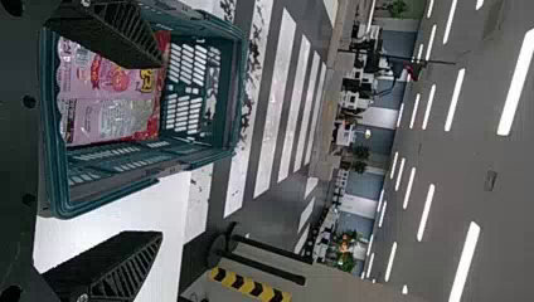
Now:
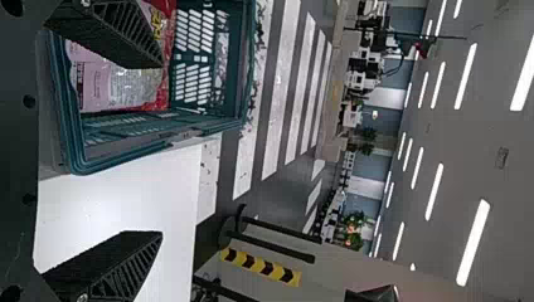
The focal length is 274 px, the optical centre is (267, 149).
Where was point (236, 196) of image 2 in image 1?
[227, 214]
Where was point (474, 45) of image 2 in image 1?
[462, 71]
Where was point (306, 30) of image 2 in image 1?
[301, 51]
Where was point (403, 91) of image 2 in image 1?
[396, 111]
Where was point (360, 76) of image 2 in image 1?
[354, 95]
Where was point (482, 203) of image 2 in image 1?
[473, 225]
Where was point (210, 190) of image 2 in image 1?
[201, 208]
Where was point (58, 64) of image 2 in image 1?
[48, 115]
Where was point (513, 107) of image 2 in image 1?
[500, 132]
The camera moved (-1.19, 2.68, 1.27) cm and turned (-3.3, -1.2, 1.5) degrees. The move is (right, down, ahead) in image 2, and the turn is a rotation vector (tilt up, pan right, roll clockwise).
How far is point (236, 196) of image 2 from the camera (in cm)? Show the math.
In image 1: (227, 214)
Lens distortion: small
Without the rotation = (227, 214) rotated by (3.3, 1.2, -1.5) degrees = (235, 198)
Shift in y = 198 - 196 = 2 px, too small to triangulate
Estimated depth ≈ 275.1 cm
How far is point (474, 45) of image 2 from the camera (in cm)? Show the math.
In image 1: (462, 71)
Lens distortion: small
Without the rotation = (462, 71) rotated by (3.3, 1.2, -1.5) degrees = (472, 47)
Shift in x = 472 - 474 = -2 px, too small to triangulate
Estimated depth ≈ 511.7 cm
